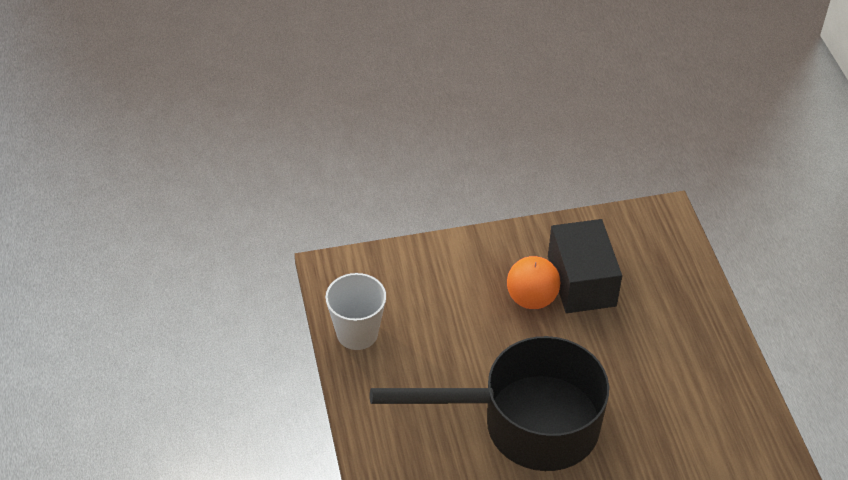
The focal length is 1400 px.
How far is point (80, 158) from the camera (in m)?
3.27
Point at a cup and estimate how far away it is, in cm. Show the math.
Pixel: (356, 304)
Edges: (356, 273), (356, 349)
Size in pixels = 349 - 273 = 76 px
Actual size ≈ 11.4 cm
Depth = focal length × actual size / size in pixels = 1400 × 11.4 / 76 = 210.0 cm
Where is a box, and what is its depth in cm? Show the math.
Pixel: (585, 265)
Edges: (578, 222), (591, 309)
Size in pixels = √((591 - 578)² + (309 - 222)²) = 88 px
Actual size ≈ 13.8 cm
Depth = focal length × actual size / size in pixels = 1400 × 13.8 / 88 = 219.5 cm
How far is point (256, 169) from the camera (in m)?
3.26
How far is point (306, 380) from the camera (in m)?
2.86
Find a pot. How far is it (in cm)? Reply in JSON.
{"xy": [532, 399], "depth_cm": 204.9}
